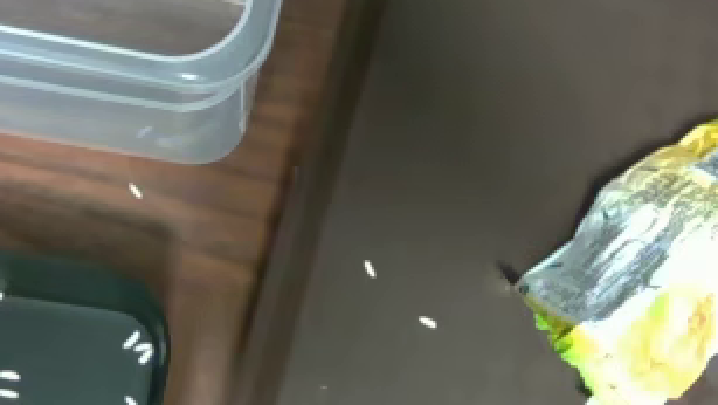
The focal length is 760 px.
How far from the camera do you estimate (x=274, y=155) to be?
0.289m

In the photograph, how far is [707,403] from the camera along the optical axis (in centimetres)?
27.7

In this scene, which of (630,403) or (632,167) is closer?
(630,403)

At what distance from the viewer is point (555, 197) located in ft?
0.961

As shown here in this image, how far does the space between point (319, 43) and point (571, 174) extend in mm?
110

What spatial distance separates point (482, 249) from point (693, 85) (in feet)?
0.384

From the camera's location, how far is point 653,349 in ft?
0.799

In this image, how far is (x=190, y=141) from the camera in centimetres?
27.9

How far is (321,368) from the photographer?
26.6 cm

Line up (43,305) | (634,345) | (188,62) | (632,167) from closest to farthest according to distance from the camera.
(188,62) < (634,345) < (43,305) < (632,167)

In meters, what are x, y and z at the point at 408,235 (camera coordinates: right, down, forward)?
(0.019, 0.013, 0.283)

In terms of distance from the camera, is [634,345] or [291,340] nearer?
[634,345]

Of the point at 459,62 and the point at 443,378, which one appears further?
the point at 459,62

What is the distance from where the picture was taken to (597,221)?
0.906ft

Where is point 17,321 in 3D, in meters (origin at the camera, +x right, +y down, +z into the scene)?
(-0.114, 0.041, 0.260)

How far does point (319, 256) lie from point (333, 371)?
0.137 ft

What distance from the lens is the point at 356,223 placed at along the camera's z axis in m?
0.282

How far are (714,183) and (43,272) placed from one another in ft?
0.771

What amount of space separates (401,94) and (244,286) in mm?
94

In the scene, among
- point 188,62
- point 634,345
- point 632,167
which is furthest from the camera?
point 632,167

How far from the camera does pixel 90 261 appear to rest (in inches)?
10.62

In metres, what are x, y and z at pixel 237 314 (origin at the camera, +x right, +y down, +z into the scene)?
(-0.043, 0.040, 0.271)

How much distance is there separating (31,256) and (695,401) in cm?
24.8
